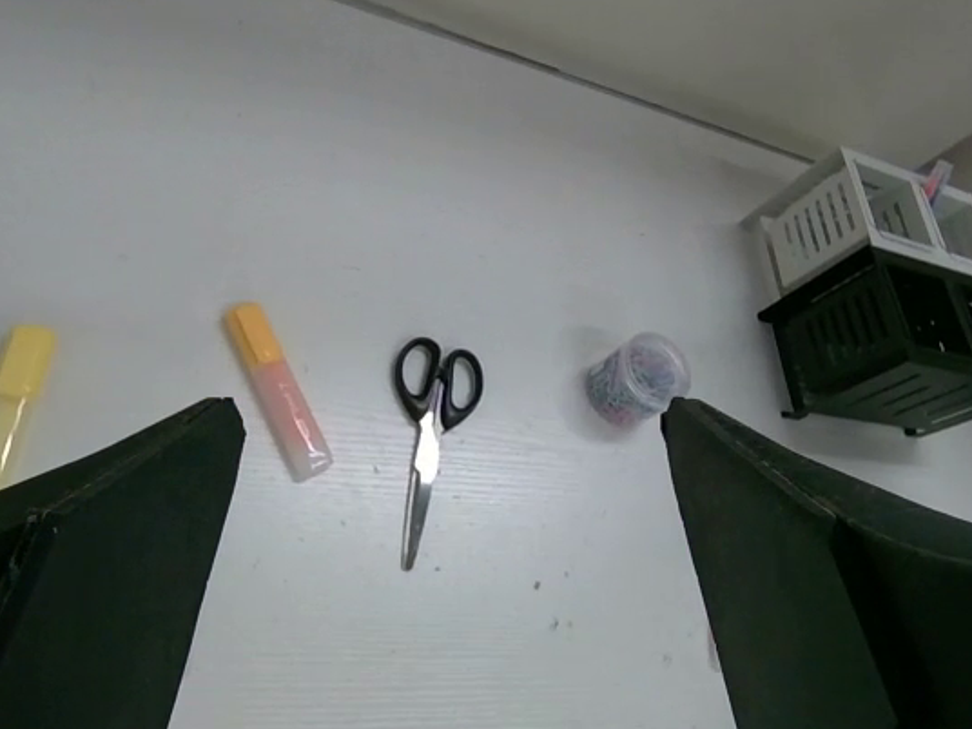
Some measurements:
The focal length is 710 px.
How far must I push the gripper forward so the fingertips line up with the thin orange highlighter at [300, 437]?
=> To be level with the thin orange highlighter at [300, 437], the gripper must still advance 14.2 cm.
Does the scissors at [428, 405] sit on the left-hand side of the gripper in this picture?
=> yes
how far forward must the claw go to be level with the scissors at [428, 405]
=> The scissors at [428, 405] lies ahead of the gripper tips, along the gripper axis, by 18.6 cm.
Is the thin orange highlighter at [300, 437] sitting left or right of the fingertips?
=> The lateral correction needed for the thin orange highlighter at [300, 437] is to the left.
